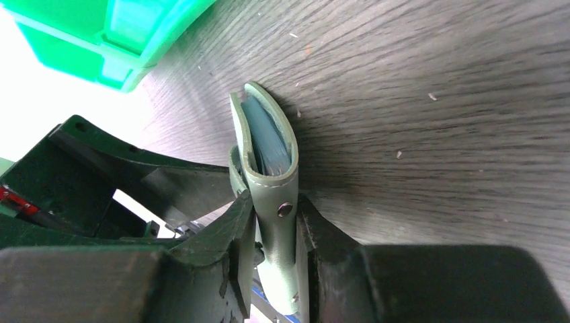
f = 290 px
- The point at column 54, row 237 is how far from the camera (cm)?
= 12.1
- distance the point at column 396, row 105 and the point at column 170, row 79
[cm]
= 21.0
- Please compute the straight-line distance between the point at column 468, row 62 and the point at column 140, row 70. [cm]
= 17.4
- Which sits in front relative to the camera, the point at column 468, row 62 or the point at column 283, row 309?
= point at column 468, row 62
- Roughly how far is the point at column 237, row 52 from the point at column 283, row 309 in the actual scene (cm)?
= 13.7
- Which one is more distant from the lens: the point at column 140, row 70 or the point at column 237, row 52?
= point at column 140, row 70
- How far back from the lens is the point at column 396, row 105 (cm)?
= 9.0
